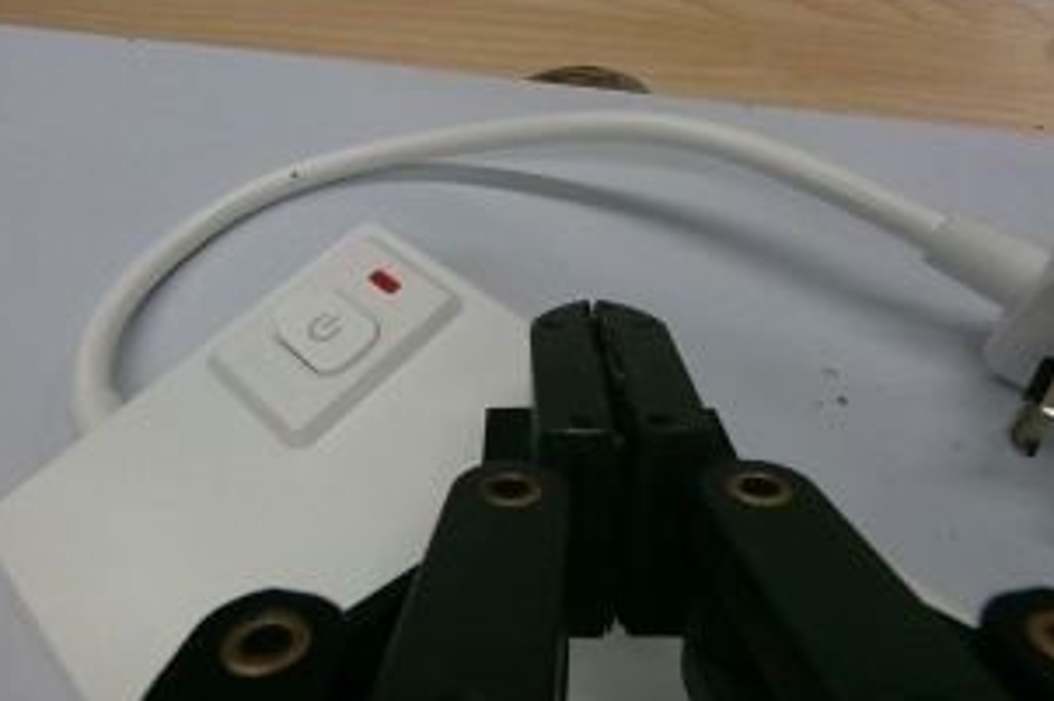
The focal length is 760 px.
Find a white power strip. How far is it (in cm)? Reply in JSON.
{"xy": [266, 472], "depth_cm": 11.9}
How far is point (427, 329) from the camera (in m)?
0.13
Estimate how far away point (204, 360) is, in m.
0.13
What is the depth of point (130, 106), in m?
0.23
